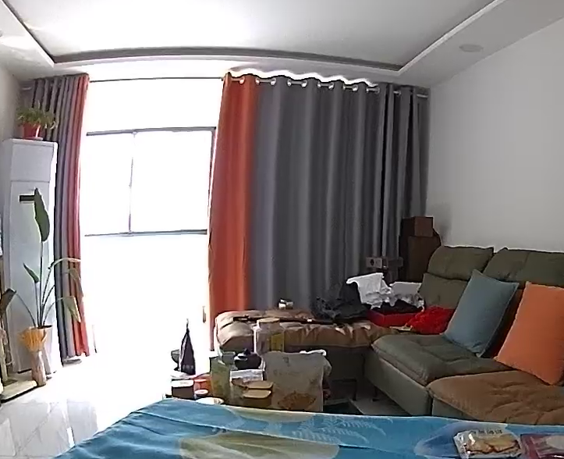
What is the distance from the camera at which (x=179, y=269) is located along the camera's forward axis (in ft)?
13.68

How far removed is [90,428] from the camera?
7.710 feet

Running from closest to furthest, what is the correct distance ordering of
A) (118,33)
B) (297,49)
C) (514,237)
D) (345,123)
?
(514,237) → (118,33) → (297,49) → (345,123)

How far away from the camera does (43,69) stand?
3558 millimetres

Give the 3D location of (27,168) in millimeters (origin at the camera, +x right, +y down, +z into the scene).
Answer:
(-1983, -561, 3322)

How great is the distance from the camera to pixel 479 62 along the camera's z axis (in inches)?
133.54

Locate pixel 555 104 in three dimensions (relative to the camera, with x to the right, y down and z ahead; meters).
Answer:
(1.543, -0.820, 2.464)

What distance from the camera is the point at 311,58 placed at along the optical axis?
3820 mm

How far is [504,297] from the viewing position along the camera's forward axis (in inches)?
84.72

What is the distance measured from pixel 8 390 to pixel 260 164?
2.60 m

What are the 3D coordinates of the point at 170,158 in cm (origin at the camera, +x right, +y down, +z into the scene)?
(-100.4, -65.2, 417.1)

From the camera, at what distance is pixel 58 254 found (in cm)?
361.6

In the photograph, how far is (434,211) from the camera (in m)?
3.96

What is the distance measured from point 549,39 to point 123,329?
3.97 metres

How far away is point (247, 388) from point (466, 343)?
1423 millimetres

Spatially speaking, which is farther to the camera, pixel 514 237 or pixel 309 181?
pixel 309 181

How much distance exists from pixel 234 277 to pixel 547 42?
290.0 cm

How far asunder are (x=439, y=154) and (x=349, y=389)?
229.1cm

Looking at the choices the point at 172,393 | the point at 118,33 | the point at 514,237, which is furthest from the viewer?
the point at 118,33

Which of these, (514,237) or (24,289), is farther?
(24,289)

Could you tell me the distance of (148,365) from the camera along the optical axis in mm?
3582

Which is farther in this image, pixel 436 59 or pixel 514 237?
pixel 436 59

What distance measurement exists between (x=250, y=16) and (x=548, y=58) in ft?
6.42
